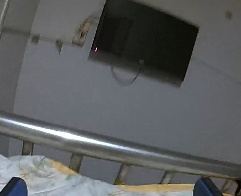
Next: the steel bed rail near (80, 138) or the dark screen near (142, 39), which is closer to the camera? Return JSON.
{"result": "steel bed rail"}

Next: point (96, 45) or point (3, 86), which is closer to the camera? Return JSON.
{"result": "point (3, 86)"}

Next: point (57, 129) or point (108, 176), which is closer to the camera? Return JSON.
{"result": "point (57, 129)"}

For this image, is point (98, 86) less than 3.2 feet away from the camera? Return JSON.
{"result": false}

What depth would a depth sensor at the camera report for point (89, 22), in feet? Roughly is fine. Return JSON.
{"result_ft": 5}

What distance is point (211, 38) from the camera at, in feet? Roughly is fine. Return JSON.
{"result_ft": 5}

